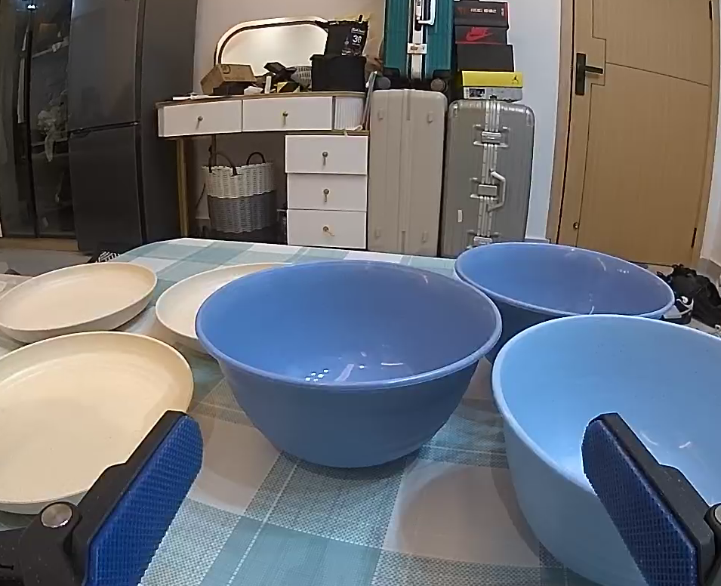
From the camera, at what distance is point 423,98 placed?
188.4 centimetres

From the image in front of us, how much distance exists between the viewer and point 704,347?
232 millimetres

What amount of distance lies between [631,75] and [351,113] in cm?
168.1

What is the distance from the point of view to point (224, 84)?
2.075 metres

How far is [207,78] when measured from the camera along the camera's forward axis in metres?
2.133

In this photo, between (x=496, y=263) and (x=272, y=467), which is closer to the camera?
(x=272, y=467)

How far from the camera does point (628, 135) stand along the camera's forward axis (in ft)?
7.422

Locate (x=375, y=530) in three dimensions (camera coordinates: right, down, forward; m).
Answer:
(0.007, 0.131, 0.232)

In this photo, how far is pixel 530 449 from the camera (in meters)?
0.157

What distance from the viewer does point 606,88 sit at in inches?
86.37

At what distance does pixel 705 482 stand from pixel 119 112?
8.734ft

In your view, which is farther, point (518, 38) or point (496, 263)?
point (518, 38)

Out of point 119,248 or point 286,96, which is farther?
point 119,248

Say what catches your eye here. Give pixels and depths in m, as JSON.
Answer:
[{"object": "light blue bowl", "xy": [696, 424], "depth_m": 0.223}, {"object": "darker bowl", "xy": [349, 356], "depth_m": 0.363}]

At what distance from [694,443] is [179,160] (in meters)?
2.576

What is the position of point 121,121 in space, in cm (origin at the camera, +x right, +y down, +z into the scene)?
(-129.2, -90.7, 212.3)

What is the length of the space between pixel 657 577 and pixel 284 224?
238.5 centimetres

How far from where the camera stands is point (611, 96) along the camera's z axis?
2.202 metres
